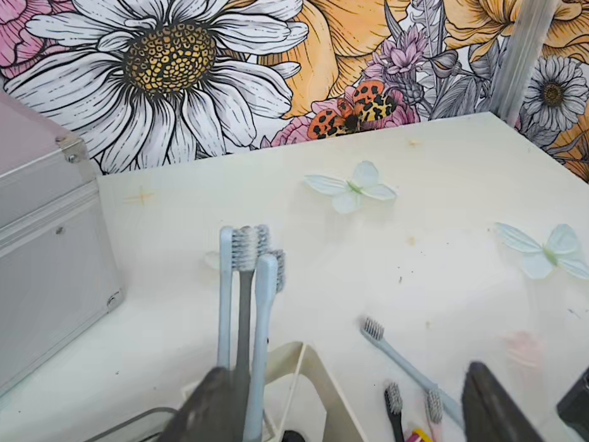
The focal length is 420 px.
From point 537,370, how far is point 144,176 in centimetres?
46.9

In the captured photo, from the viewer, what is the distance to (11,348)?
345 mm

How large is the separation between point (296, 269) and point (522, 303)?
0.767 ft

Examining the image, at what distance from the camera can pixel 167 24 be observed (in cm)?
47.5

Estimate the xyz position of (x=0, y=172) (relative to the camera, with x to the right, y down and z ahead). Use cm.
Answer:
(-17.5, -3.0, 28.4)

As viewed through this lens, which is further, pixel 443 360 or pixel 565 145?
pixel 565 145

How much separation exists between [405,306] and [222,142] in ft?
1.07

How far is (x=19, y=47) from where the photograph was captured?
44.7 centimetres

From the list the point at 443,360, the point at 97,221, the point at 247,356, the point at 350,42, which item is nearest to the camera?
the point at 247,356

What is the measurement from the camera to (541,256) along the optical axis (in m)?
0.47

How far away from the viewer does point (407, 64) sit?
2.029ft

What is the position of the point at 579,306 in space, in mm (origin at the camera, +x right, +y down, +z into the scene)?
(294, 83, 419)

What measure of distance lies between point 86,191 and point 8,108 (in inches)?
3.33

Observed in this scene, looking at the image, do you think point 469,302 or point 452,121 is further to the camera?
point 452,121

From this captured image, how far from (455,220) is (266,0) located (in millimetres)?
341

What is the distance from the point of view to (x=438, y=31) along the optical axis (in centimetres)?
60.1

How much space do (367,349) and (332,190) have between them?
0.21 m

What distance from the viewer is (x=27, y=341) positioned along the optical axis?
0.35 m

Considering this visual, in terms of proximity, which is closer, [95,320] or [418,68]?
[95,320]

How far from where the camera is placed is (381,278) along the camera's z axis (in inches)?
17.48

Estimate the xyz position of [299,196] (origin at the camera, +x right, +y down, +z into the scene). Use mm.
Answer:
(9, -30, 532)

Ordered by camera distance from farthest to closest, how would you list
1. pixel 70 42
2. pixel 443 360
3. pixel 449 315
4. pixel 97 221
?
pixel 70 42 → pixel 449 315 → pixel 443 360 → pixel 97 221

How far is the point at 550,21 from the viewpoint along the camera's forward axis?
614mm
